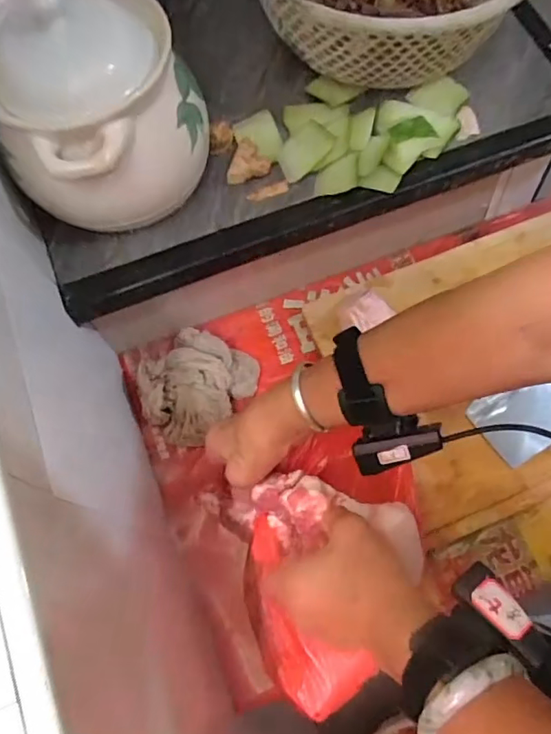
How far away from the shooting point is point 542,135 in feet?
1.766

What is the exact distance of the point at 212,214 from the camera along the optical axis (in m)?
0.526

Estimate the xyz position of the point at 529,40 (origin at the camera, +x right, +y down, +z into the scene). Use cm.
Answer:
(26.5, -33.2, 56.9)

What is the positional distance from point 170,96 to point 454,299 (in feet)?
0.970

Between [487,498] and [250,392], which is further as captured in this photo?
[250,392]

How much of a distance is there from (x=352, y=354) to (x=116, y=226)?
0.262m

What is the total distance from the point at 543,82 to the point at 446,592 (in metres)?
0.528

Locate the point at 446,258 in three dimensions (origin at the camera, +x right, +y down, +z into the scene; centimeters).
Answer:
(20.2, -12.3, 61.9)

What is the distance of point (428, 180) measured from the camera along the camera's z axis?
53.1cm

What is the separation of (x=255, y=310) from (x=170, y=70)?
0.812ft

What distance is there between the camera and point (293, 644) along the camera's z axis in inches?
14.95

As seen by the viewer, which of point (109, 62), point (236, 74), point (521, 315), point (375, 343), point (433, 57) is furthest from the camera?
point (236, 74)

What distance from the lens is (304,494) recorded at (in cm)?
41.2

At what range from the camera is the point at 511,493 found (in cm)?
50.0

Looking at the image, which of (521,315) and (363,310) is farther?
(363,310)

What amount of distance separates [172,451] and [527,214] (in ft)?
1.672

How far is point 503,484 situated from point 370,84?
0.417 metres

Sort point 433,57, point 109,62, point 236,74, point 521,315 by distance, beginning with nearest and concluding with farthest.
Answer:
point 521,315
point 109,62
point 433,57
point 236,74

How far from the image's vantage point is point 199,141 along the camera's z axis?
0.500m

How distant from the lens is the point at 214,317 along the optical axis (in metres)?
0.650

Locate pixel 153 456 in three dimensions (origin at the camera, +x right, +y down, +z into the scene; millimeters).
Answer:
(-125, 97, 564)

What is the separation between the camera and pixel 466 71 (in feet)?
1.830
